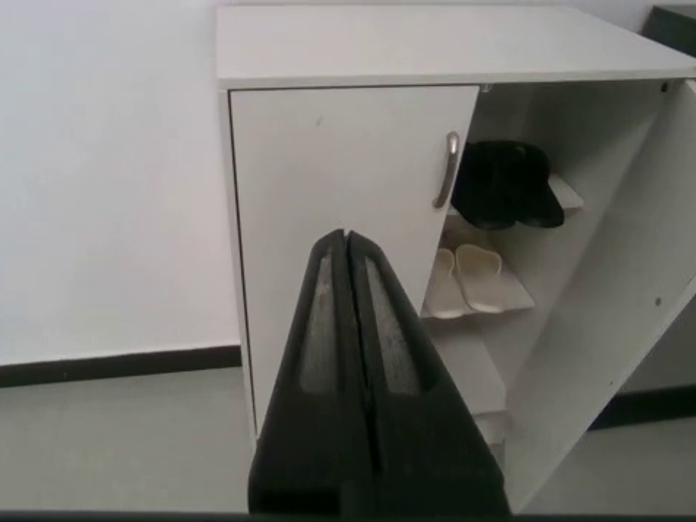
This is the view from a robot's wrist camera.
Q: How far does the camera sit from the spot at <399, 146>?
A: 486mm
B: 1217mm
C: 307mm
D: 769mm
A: A
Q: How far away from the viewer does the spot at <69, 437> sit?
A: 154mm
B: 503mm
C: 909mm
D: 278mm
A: C
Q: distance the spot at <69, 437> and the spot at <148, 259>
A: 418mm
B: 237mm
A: A
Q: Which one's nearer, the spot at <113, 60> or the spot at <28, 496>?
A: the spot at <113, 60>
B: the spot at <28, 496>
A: A
